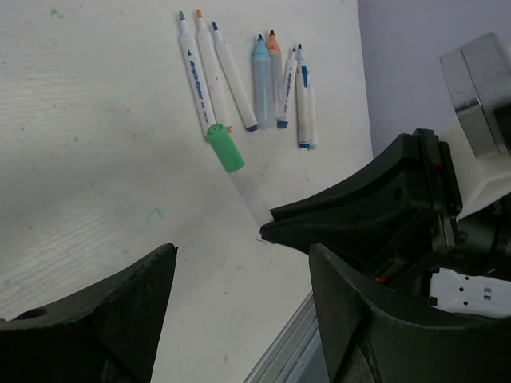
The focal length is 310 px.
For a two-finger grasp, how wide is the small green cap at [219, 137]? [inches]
0.5 inches
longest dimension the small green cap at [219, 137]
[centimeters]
3.0 centimeters
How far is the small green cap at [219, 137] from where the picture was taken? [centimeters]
17.7 centimeters
